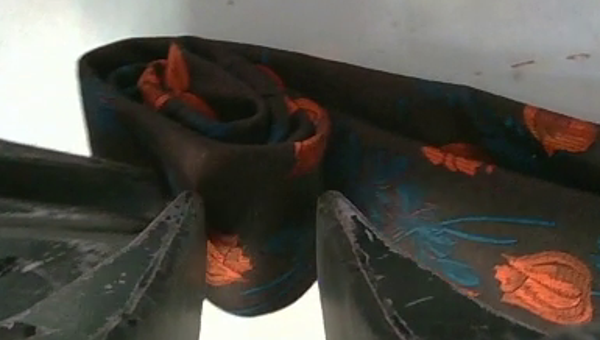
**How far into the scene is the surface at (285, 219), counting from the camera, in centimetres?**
15.0 cm

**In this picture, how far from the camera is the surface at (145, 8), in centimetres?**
20.2 cm

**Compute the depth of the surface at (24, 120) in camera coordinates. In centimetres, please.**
26.0 cm

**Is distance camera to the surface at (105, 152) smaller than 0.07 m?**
no

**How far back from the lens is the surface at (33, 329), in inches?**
3.0 in

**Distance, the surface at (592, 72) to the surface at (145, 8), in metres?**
0.128 m

